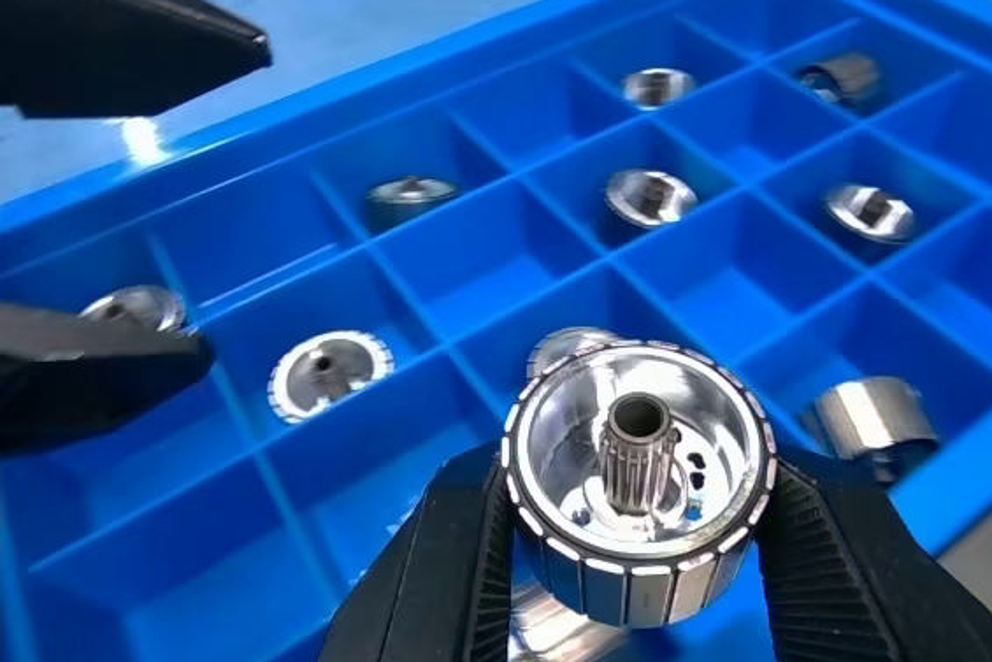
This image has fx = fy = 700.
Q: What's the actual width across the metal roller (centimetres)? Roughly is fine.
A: About 3 cm
